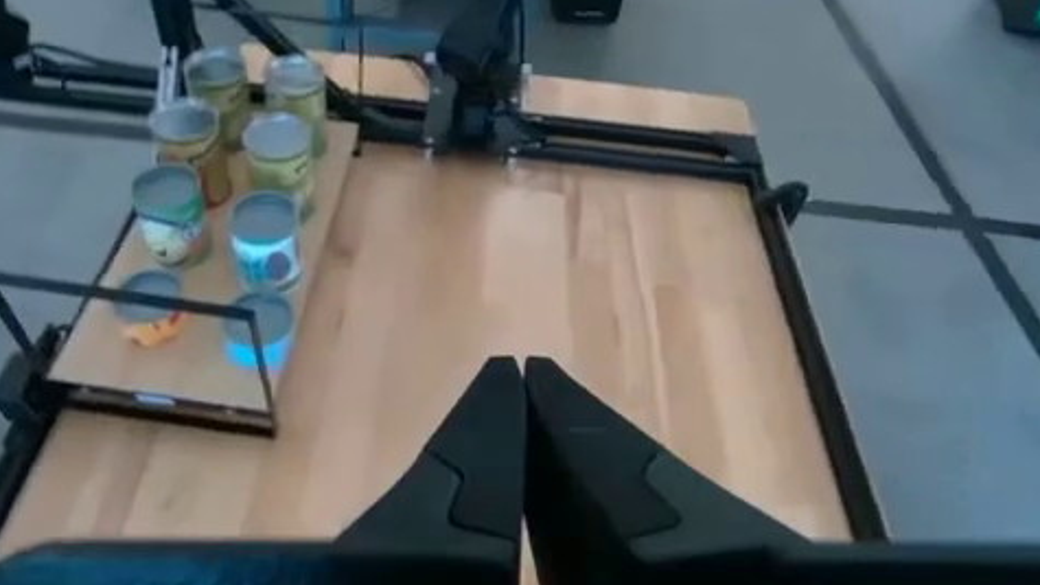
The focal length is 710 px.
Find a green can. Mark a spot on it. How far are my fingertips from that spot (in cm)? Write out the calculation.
Where the fingertips would meet: at (515, 382), depth ≈ 10.9 cm
Green can: at (294, 71), depth ≈ 77.3 cm
Ahead = object depth - fingertip depth = 77.3 - 10.9 = 66.4 cm
Right of the fingertips ≈ -17.6 cm
Down from the fingertips ≈ -22.5 cm
Total distance = sqrt(ahead^2 + right^2 + down^2) = sqrt(66.4^2 + (-17.6)^2 + (-22.5)^2) = 72.3 cm
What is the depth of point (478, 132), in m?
0.912
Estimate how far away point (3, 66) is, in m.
0.896
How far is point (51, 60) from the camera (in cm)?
94.8
